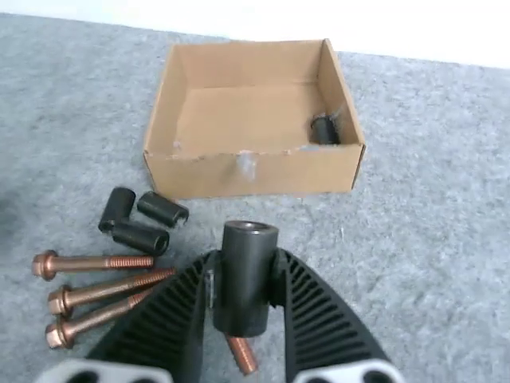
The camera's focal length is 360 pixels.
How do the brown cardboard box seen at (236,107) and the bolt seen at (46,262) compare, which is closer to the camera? The bolt
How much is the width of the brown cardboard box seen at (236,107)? Approx. 15.0 cm
